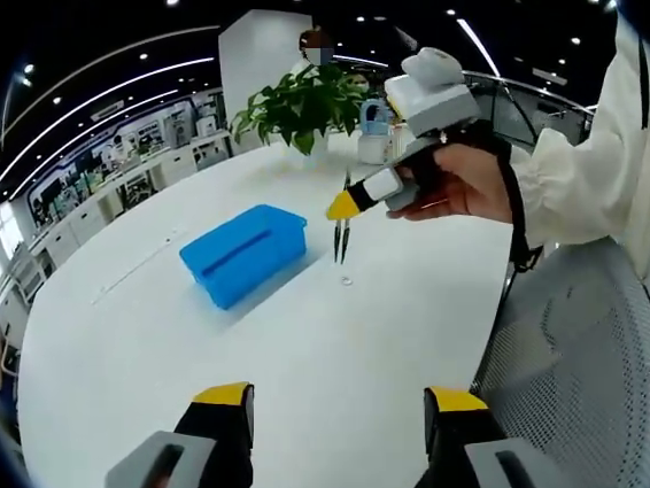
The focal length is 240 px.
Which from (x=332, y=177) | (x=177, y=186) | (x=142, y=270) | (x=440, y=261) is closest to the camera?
(x=440, y=261)

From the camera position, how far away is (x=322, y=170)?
691mm

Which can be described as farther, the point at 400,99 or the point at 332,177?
the point at 332,177

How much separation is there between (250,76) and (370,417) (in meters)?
3.338

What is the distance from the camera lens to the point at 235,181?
718 mm

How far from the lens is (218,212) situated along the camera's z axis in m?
0.535

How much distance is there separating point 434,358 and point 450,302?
83 millimetres

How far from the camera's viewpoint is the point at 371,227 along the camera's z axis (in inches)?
16.04

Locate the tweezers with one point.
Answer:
(341,235)

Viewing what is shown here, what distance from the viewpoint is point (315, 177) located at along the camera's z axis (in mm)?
644

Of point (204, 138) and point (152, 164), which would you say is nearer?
point (152, 164)

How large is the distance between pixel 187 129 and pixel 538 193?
3.298 m

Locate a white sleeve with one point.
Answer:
(587,169)

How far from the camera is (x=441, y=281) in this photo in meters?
0.287

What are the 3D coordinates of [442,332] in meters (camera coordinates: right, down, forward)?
(0.127, 0.094, 0.226)

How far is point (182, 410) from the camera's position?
0.569 ft

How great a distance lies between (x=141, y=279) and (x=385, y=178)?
17.76 inches

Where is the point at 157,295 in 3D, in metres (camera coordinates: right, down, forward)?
(-0.275, 0.076, 0.321)

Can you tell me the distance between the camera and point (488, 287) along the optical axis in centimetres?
26.8
